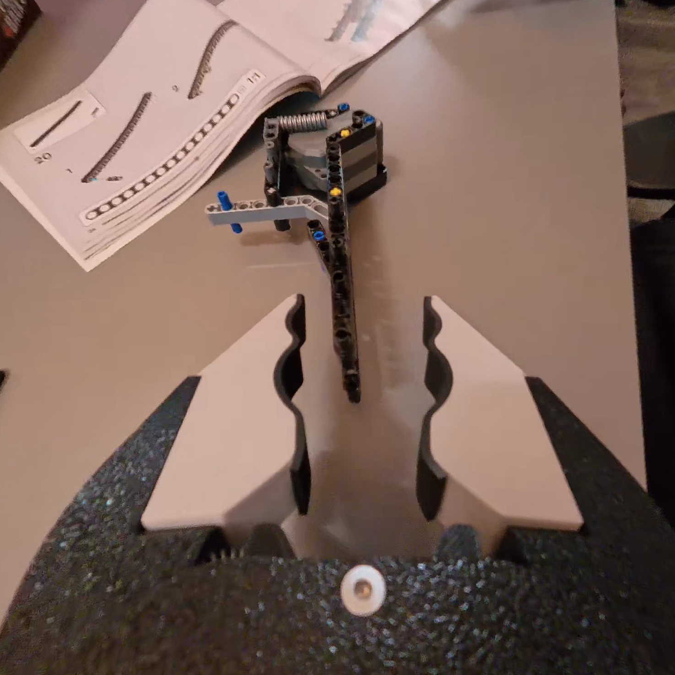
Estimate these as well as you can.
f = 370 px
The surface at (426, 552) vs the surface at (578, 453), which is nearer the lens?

The surface at (578, 453)

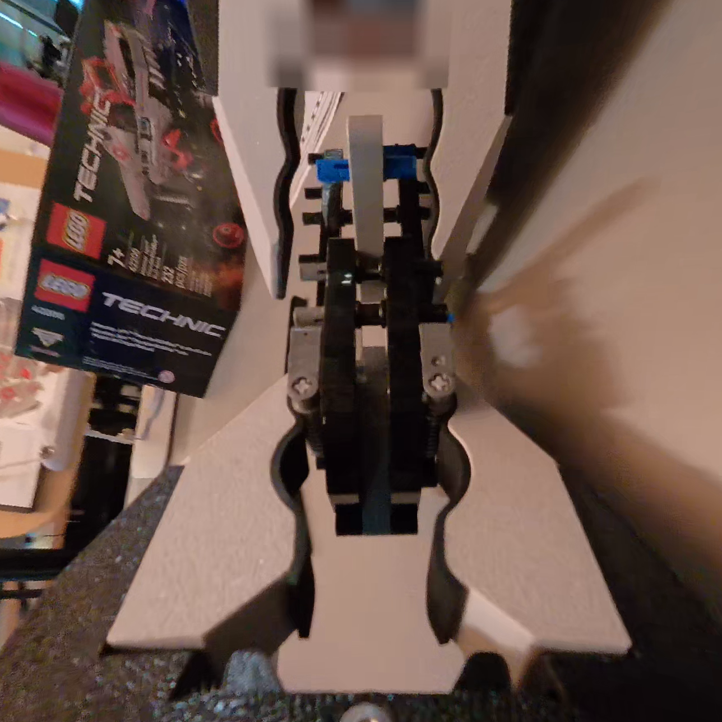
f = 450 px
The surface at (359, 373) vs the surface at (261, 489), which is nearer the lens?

The surface at (261, 489)

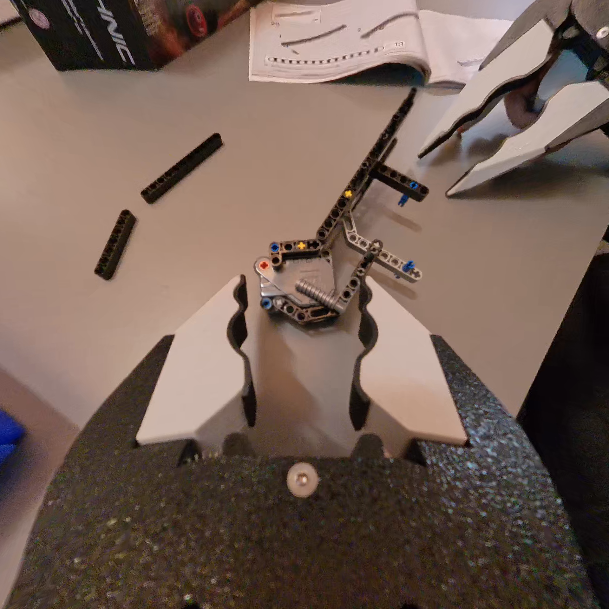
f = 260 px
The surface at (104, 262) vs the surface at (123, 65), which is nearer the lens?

The surface at (104, 262)

